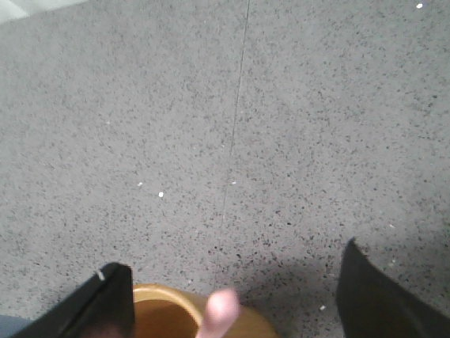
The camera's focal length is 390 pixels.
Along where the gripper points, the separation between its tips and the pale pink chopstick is 50 mm.
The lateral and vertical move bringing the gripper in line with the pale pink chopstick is 5 mm left and 51 mm down.
